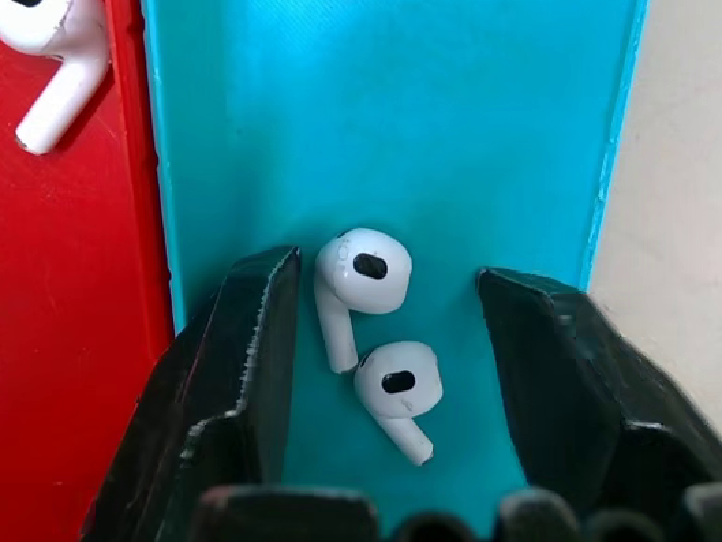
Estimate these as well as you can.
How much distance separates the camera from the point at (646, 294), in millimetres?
Looks like 112 millimeters.
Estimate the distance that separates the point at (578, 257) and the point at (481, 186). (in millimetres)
They're about 25 millimeters apart.
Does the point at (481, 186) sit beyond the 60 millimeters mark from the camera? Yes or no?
yes
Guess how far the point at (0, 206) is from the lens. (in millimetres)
The camera is 99 millimeters from the point at (0, 206).
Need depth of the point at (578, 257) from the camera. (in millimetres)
It's roughly 105 millimeters from the lens.
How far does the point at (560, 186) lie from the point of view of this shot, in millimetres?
Estimated at 99 millimeters.
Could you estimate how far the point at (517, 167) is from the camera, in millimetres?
About 97 millimeters.
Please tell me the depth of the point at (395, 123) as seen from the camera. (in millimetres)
Somewhere near 93 millimeters.
